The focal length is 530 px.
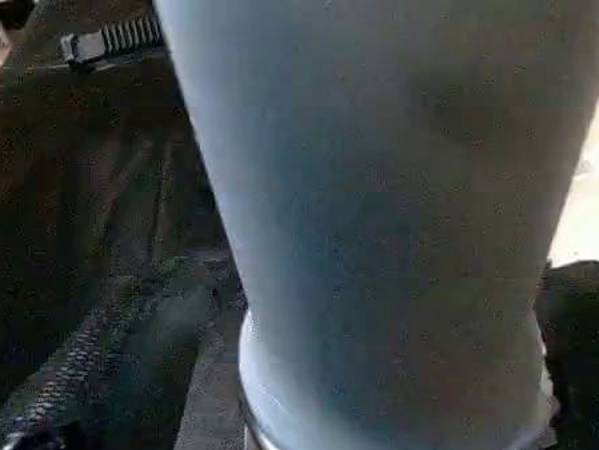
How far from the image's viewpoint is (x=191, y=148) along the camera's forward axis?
23.8cm

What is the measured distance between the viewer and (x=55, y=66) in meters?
0.308

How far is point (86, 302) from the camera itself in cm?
18.3

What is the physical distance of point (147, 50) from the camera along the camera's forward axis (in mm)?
309

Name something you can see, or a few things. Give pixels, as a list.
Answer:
- leg (388,180)

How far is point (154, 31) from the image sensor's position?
31.4 centimetres
